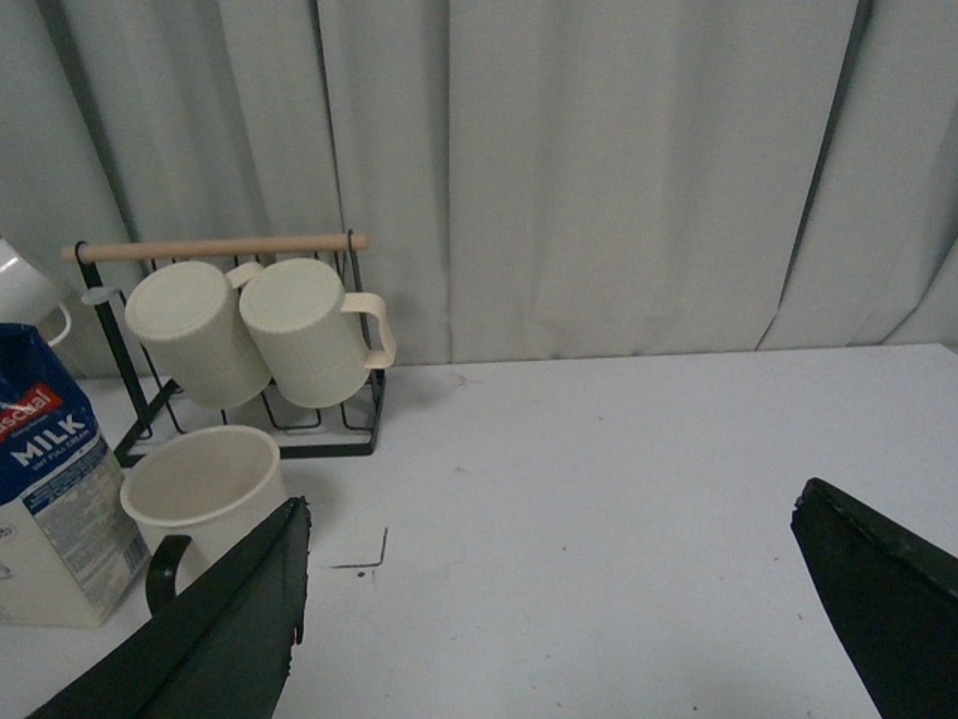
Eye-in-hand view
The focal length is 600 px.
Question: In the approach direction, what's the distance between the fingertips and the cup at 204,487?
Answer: ~9.6 inches

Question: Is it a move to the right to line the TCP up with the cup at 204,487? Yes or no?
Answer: No

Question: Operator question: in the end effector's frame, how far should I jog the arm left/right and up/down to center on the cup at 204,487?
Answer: Left: 8.0 inches, down: 8.5 inches

